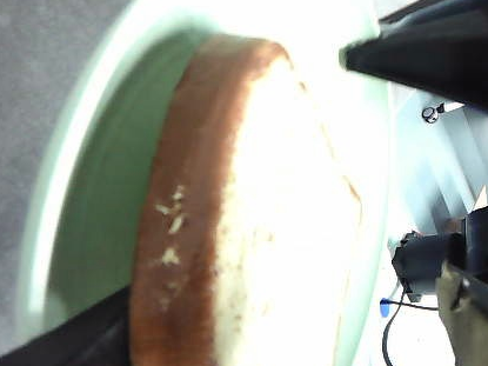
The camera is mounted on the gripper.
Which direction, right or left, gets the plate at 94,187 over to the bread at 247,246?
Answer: Right.
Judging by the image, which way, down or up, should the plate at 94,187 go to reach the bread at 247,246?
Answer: Down.
